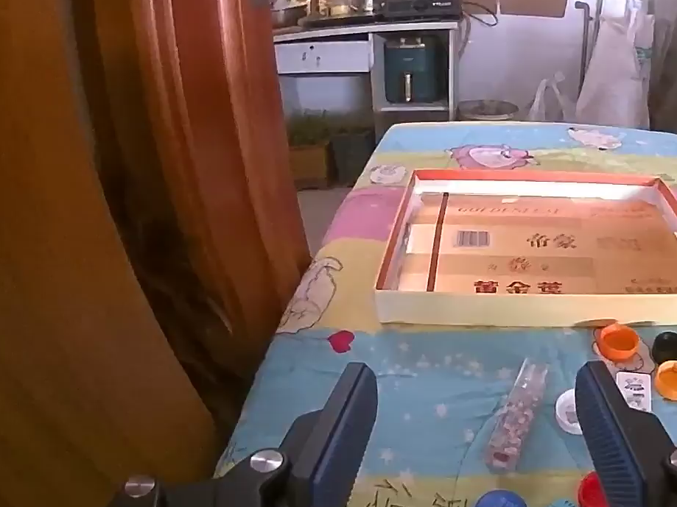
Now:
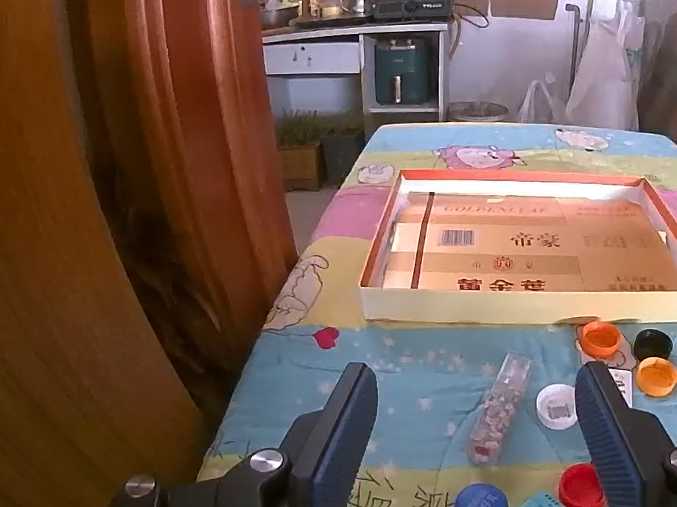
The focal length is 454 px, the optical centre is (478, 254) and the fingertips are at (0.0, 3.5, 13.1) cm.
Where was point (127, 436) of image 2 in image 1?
[138, 447]
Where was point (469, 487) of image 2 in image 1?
[488, 494]
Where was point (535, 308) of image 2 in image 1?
[551, 311]
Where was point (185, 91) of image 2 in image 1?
[195, 93]
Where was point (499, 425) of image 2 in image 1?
[518, 431]
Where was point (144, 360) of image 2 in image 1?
[156, 368]
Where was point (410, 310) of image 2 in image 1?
[426, 313]
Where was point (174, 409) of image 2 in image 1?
[186, 419]
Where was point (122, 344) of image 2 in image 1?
[132, 356]
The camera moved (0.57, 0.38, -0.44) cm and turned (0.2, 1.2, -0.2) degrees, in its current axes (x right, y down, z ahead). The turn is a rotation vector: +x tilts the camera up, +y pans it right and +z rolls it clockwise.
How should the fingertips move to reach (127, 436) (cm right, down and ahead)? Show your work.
Same point in image 1: (138, 447)
Lens distortion: too large to triangulate
Depth by eye: about 18.3 cm
Right of the camera: about -19.8 cm
Down from the camera: about 10.3 cm
From the fingertips = (right, down, depth) - fingertips = (-19.8, 10.3, 18.3) - (0.0, 3.5, 13.1) = (-19.8, 6.8, 5.2) cm
Between the fingers? no
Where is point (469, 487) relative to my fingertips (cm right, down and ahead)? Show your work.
Same point in image 1: (488, 494)
Lens distortion: too large to triangulate
Depth by eye: about 22.9 cm
Right of the camera: about -0.5 cm
Down from the camera: about 13.0 cm
From the fingertips = (right, down, depth) - fingertips = (-0.5, 13.0, 22.9) - (0.0, 3.5, 13.1) = (-0.5, 9.5, 9.8) cm
Between the fingers? no
